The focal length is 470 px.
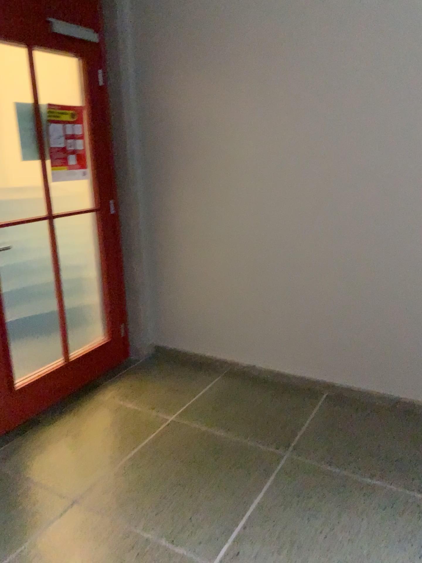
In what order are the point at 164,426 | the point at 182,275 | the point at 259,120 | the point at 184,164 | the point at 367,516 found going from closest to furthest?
the point at 367,516 → the point at 164,426 → the point at 259,120 → the point at 184,164 → the point at 182,275

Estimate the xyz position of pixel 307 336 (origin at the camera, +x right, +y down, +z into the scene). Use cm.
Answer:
(60, 37, 286)

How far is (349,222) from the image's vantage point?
2566 mm

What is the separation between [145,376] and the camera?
3.12m

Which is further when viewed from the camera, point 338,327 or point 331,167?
point 338,327

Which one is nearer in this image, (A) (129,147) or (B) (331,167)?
(B) (331,167)

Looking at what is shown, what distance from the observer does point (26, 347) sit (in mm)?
2564

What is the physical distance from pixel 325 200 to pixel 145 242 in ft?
4.34

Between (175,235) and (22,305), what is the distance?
1.12 meters

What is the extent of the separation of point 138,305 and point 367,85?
2.02 meters

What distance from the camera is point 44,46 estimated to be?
8.02ft

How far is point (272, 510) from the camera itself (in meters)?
1.90

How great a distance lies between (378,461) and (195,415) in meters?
0.97

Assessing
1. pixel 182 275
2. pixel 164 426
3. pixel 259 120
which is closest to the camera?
pixel 164 426

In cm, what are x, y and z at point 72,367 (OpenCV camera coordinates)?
(-85, 57, 289)

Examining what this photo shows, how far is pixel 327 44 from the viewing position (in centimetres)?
240

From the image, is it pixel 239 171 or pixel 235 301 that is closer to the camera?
pixel 239 171

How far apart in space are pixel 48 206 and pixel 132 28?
1288 mm

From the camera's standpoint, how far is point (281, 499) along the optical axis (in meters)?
1.96

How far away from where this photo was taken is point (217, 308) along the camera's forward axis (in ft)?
10.3

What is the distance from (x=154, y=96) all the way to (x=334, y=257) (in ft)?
5.04

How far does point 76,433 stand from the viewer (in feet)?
8.07

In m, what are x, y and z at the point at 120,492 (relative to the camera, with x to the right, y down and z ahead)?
(-0.39, 0.94, 2.03)
